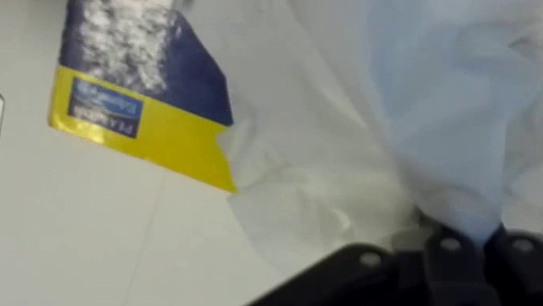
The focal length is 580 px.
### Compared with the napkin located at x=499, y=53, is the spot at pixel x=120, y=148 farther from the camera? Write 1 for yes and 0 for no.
1

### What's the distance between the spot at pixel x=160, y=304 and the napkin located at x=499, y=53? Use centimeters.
21.9 cm.

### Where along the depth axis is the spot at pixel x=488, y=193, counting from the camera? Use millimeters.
130 mm.

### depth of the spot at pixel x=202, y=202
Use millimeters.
267 mm.

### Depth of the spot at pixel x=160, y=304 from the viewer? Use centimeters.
29.6 cm.

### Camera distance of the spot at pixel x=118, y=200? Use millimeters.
280 mm.

